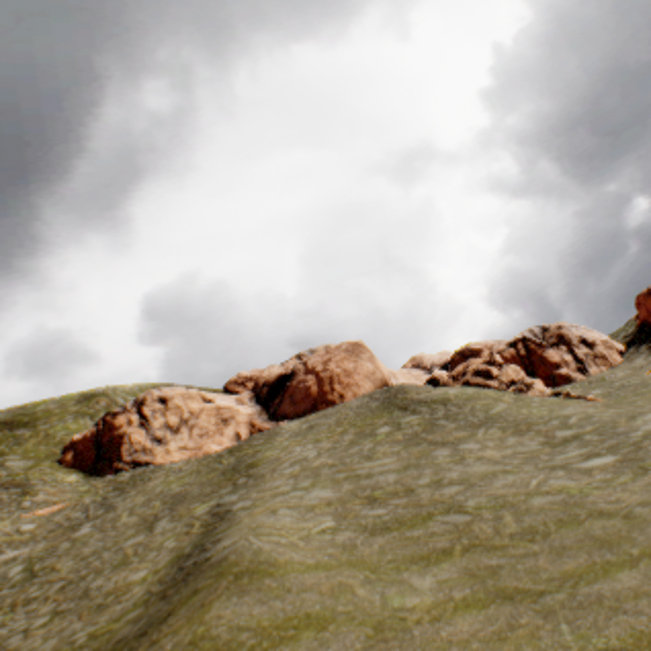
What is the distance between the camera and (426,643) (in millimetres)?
12272

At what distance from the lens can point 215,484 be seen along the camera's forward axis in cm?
3407

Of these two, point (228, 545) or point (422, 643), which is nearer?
point (422, 643)

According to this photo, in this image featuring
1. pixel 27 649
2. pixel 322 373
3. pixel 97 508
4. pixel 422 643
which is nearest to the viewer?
pixel 422 643

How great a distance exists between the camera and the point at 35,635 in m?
23.0

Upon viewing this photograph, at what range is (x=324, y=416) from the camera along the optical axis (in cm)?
4413

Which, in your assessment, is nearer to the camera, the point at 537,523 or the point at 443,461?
the point at 537,523

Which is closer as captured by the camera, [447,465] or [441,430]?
[447,465]

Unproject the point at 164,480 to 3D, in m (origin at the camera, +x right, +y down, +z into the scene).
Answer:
(-8.72, 8.43, 41.33)

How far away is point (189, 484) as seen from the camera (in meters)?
37.5

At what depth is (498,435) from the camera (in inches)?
1130

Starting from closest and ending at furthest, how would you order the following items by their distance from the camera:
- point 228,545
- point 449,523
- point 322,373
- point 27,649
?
point 449,523 < point 228,545 < point 27,649 < point 322,373

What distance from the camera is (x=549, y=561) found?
1460 centimetres

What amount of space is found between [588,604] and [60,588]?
69.8 feet

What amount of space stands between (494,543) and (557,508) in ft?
8.02

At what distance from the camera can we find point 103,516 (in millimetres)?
36910

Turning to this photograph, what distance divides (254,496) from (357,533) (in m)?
9.23

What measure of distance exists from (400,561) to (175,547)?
11.5 metres

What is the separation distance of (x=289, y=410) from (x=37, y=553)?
19.8m

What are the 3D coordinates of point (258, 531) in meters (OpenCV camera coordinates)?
(-1.67, 5.69, 20.47)

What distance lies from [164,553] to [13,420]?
167 feet

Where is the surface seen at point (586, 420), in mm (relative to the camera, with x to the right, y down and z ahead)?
(11113, 3951, 27260)

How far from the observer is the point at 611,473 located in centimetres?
2029
